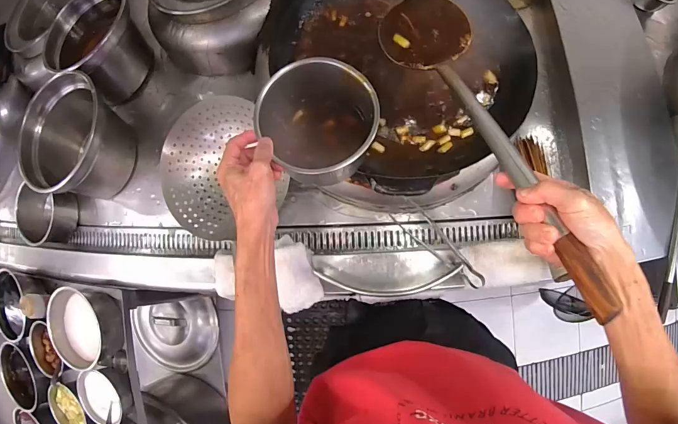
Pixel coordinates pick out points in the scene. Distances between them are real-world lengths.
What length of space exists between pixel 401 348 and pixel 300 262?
22.0 centimetres

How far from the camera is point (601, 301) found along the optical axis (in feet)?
0.812

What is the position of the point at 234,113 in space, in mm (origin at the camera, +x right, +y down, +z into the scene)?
(-204, -178, 697)

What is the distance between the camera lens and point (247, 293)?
1.326 feet

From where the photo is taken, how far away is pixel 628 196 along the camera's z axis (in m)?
0.630

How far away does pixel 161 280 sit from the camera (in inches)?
27.53

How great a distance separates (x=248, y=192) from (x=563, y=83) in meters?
0.728

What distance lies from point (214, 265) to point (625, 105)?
35.91 inches

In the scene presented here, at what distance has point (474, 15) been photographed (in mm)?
590

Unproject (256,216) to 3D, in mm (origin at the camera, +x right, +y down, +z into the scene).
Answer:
(-90, 6, 413)

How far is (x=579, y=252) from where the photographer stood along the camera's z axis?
0.277 meters

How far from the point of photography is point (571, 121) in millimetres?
718

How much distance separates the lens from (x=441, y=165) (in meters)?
0.597

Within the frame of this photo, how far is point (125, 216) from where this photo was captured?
2.516 feet

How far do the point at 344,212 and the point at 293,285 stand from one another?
0.210 meters

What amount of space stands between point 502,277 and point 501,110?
0.302 m

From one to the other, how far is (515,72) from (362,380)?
0.526m

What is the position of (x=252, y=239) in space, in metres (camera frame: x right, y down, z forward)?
(-0.094, 0.031, 0.411)
